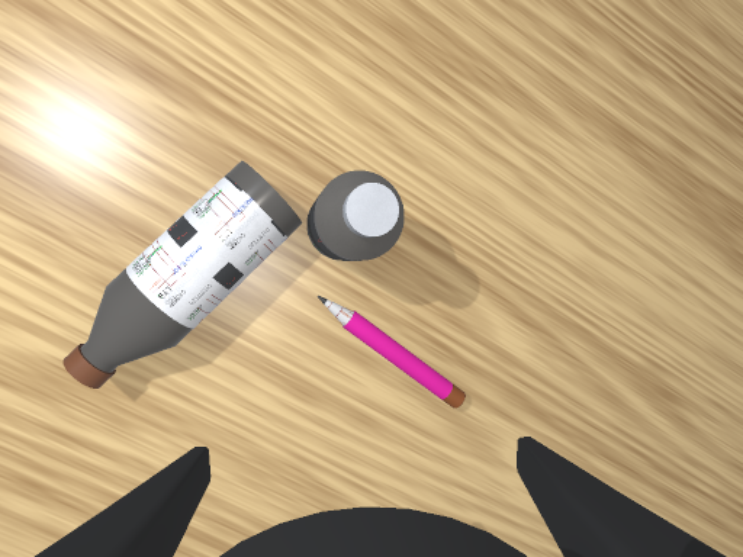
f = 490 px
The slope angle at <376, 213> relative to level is 0°.
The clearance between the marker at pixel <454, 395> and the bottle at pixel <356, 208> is 3cm.
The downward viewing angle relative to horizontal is 78°.
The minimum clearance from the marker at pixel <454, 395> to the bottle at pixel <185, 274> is 5cm.
